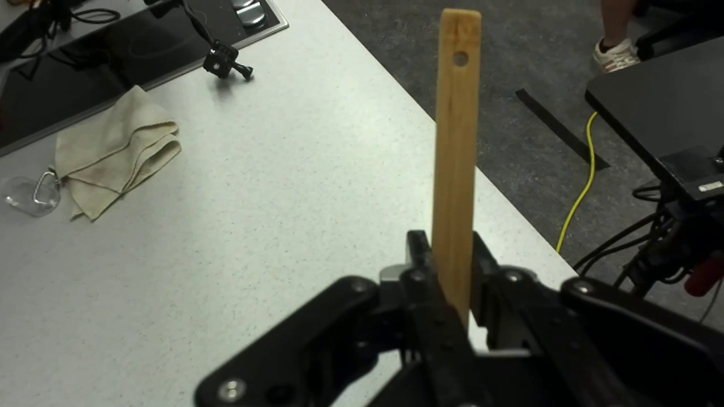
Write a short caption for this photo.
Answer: A black gripper holds a flat wooden piece with a hole near its end above a pale countertop.
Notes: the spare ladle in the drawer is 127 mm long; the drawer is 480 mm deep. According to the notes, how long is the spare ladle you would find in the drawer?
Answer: The spare ladle is 127 mm long.
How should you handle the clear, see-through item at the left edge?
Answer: Gently, as it may be fragile
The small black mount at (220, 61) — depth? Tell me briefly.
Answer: Somewhere near 21.7 inches.
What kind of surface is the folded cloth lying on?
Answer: A white speckled countertop
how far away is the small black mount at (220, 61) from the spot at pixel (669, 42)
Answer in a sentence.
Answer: My estimate is 74.2 inches.
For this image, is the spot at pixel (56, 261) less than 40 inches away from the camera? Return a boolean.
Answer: True
